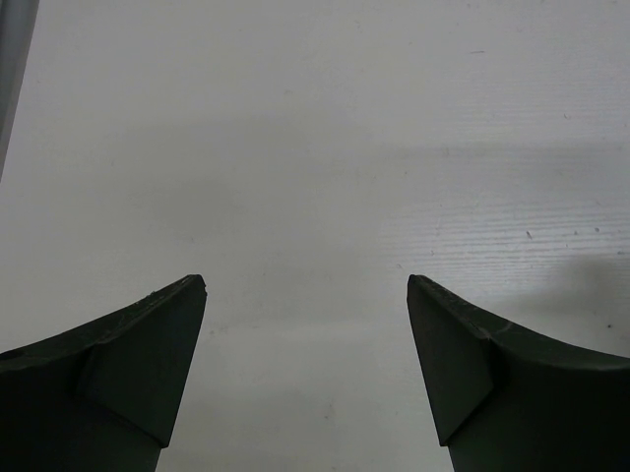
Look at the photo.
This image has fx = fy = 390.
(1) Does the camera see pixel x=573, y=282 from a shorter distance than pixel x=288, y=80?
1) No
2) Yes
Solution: 2) Yes
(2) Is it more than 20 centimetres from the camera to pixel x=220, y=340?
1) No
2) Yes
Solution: 2) Yes
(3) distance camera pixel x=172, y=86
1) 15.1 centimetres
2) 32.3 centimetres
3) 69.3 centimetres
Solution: 2) 32.3 centimetres
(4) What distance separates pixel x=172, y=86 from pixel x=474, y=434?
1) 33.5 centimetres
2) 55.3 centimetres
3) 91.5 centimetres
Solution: 1) 33.5 centimetres
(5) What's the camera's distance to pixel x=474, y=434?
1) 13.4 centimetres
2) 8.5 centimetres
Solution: 2) 8.5 centimetres
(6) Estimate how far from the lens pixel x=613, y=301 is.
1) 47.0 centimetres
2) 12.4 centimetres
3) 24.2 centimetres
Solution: 3) 24.2 centimetres
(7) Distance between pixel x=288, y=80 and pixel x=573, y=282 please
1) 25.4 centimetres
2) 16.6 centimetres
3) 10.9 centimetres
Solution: 1) 25.4 centimetres
